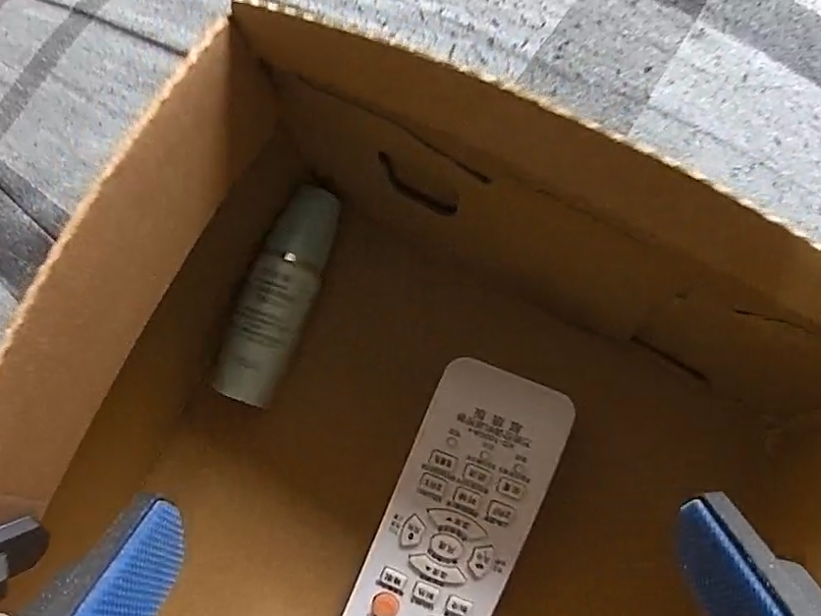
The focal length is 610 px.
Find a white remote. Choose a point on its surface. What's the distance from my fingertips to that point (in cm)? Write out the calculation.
Where the fingertips would meet: at (440, 491), depth ~ 12.9 cm
White remote: at (491, 438), depth ~ 19.8 cm
Forward = object depth - fingertip depth = 19.8 - 12.9 = 6.9 cm
Right of the fingertips ~ 1.8 cm
Down from the fingertips ~ 0.1 cm
Straight-line distance = sqrt(forward**2 + right**2 + down**2) = sqrt(6.9**2 + 1.8**2 + 0.1**2) = 7.1 cm
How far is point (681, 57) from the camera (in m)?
0.251
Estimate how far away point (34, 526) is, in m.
0.146
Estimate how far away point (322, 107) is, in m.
0.177
